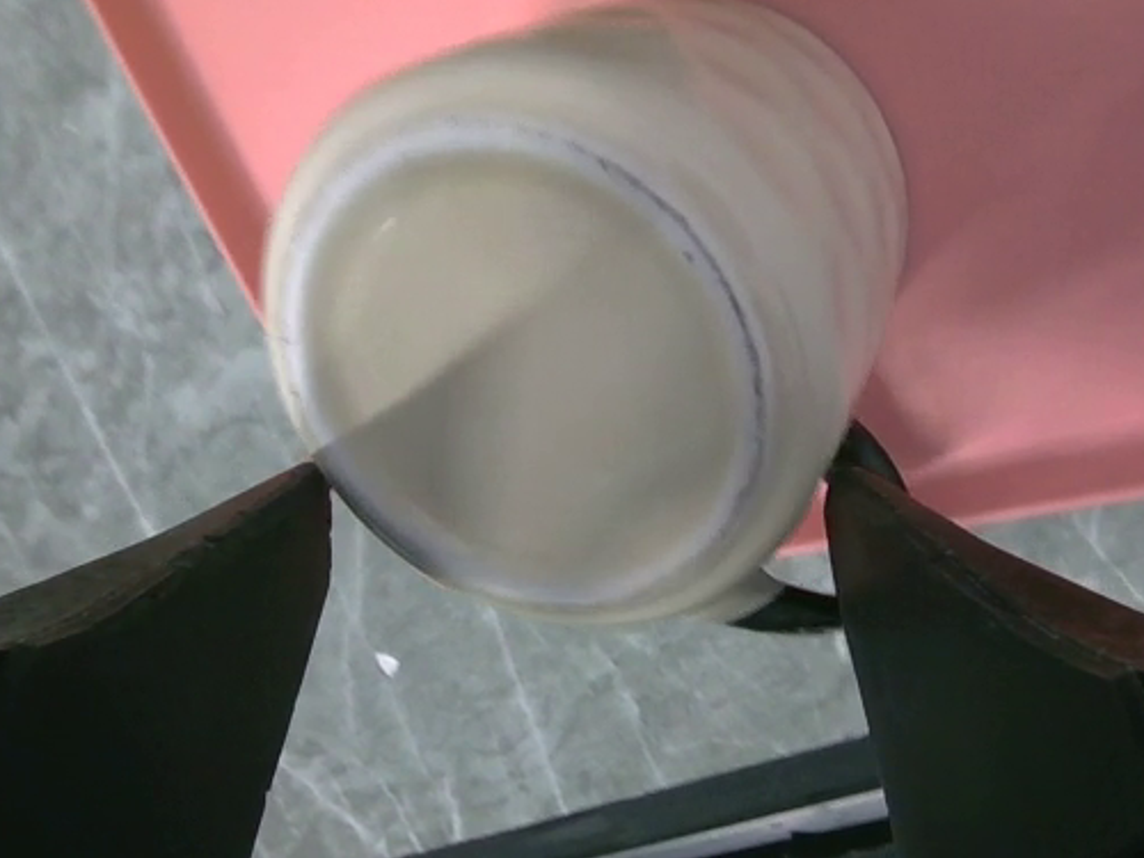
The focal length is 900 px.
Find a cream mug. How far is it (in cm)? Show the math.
Position in the image: (547, 383)
Edge pixels: (293, 176), (856, 395)
Size in the image = sqrt((856 - 293)^2 + (395 - 176)^2) = 604 px
True size: about 8.5 cm
Depth = focal length * true size / size in the image = 900 * 8.5 / 604 = 12.7 cm
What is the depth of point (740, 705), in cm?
24.3
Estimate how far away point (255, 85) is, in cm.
21.3
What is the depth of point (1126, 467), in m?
0.17
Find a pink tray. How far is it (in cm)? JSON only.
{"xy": [1142, 177], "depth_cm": 15.7}
